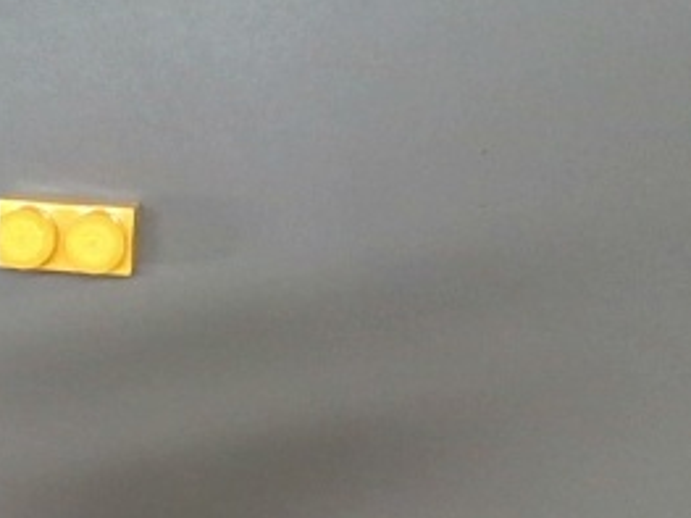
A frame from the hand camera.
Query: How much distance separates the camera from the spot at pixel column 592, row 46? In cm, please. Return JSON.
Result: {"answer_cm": 51.2}
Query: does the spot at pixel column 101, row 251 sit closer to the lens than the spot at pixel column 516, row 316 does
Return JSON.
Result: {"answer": true}
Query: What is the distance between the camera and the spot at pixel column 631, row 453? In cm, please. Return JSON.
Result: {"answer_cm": 54.5}
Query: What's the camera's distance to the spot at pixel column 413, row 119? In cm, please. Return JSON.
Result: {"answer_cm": 50.4}
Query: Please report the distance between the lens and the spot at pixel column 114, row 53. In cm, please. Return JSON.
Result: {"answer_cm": 47.9}
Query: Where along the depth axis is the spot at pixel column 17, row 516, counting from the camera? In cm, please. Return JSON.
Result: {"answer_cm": 50.0}
